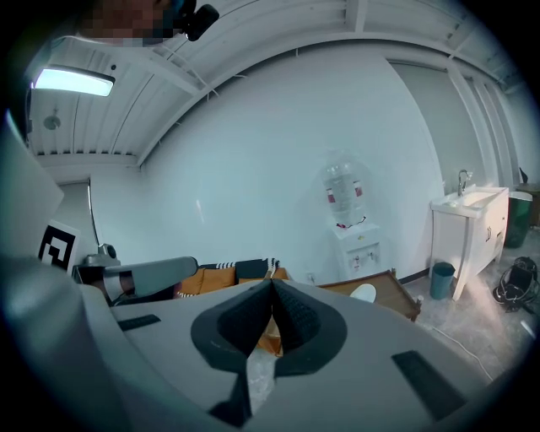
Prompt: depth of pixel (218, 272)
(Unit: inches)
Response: 53.9 in

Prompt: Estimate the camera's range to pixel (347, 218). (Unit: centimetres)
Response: 80.1 cm

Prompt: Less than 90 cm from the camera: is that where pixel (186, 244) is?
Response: no

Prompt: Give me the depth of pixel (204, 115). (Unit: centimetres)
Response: 127.8 cm

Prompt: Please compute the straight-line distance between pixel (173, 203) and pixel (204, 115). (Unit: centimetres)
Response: 134.1 cm

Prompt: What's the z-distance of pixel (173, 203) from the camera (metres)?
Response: 1.651 m

